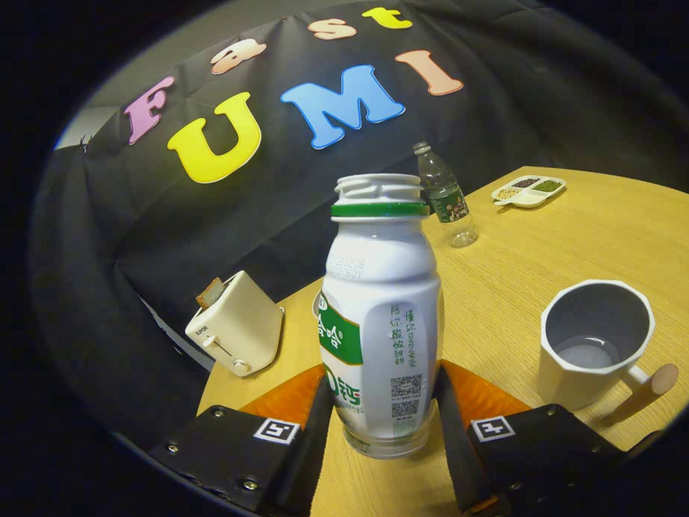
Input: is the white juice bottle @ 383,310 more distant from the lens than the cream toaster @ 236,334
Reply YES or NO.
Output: NO
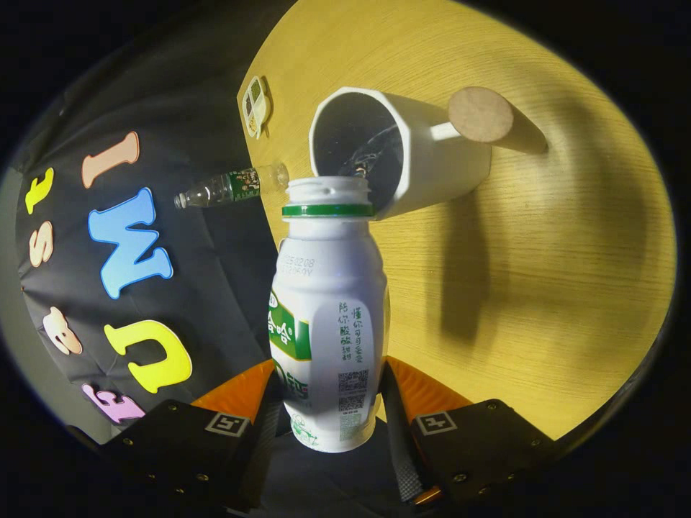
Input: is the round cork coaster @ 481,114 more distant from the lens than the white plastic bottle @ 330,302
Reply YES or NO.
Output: NO
